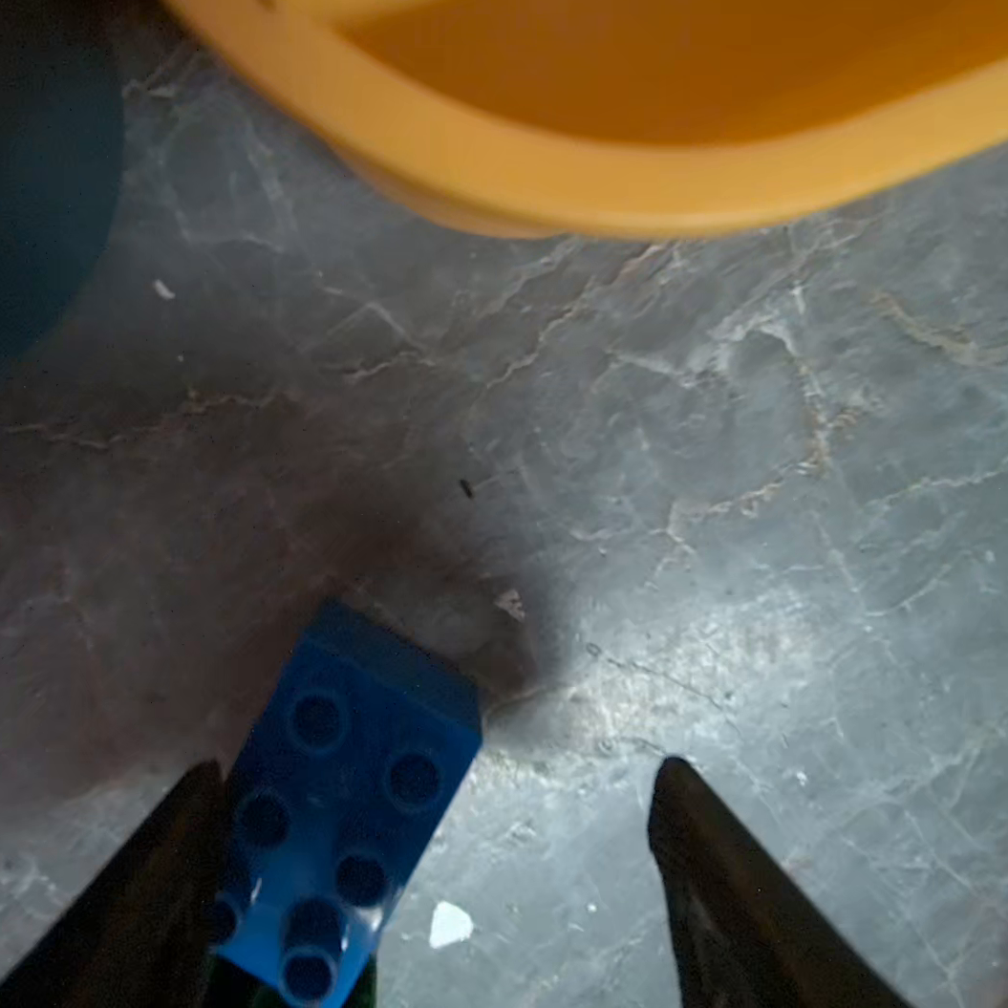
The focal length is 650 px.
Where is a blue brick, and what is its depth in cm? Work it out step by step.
Position in the image: (365, 739)
Opposite edges: (235, 762), (418, 856)
Apparent size = √((418 − 235)² + (856 − 762)²) = 206 px
Physical size ≈ 3.0 cm
Distance from the camera = focal length × physical size / apparent size = 650 × 3.0 / 206 = 9.5 cm
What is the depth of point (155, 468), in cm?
11.2
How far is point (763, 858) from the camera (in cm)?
7.3
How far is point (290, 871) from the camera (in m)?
0.095
